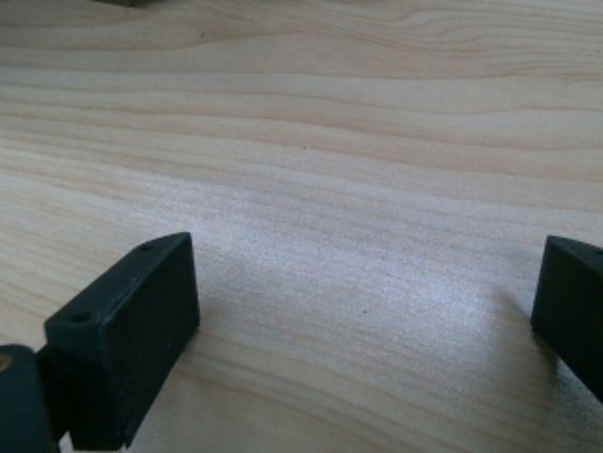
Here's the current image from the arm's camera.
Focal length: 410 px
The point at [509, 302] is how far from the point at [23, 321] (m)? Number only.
0.102

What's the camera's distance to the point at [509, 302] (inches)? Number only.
3.2

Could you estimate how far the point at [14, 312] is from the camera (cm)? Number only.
9.1

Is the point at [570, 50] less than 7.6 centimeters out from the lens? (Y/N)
N

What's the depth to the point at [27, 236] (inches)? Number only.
3.9

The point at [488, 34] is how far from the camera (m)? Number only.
0.116

